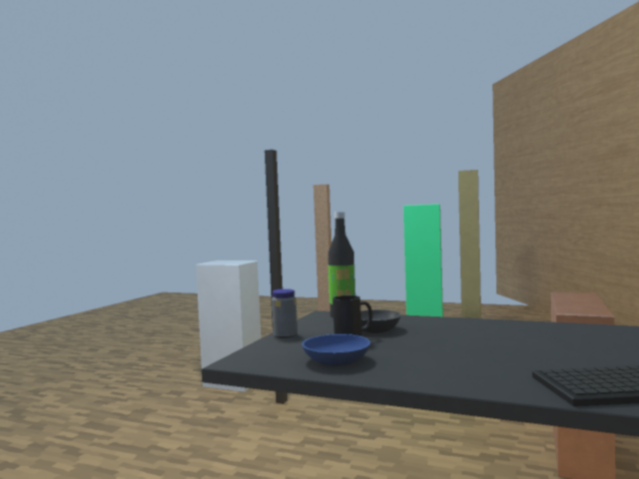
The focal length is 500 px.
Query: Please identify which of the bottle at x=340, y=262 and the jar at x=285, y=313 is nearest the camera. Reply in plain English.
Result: Of the jar at x=285, y=313 and the bottle at x=340, y=262, the one nearer the lens is the jar.
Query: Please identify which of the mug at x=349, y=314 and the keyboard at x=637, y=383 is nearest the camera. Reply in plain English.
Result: Of the keyboard at x=637, y=383 and the mug at x=349, y=314, the one nearer the lens is the keyboard.
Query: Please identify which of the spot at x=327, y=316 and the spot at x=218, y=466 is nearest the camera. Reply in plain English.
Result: Of the spot at x=218, y=466 and the spot at x=327, y=316, the one nearer the lens is the spot at x=327, y=316.
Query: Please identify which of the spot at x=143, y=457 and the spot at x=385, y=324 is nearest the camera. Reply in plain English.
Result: Of the spot at x=385, y=324 and the spot at x=143, y=457, the one nearer the lens is the spot at x=385, y=324.
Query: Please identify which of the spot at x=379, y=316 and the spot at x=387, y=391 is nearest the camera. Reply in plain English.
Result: Of the spot at x=387, y=391 and the spot at x=379, y=316, the one nearer the lens is the spot at x=387, y=391.
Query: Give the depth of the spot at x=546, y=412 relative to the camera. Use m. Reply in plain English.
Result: The depth of the spot at x=546, y=412 is 0.76 m.
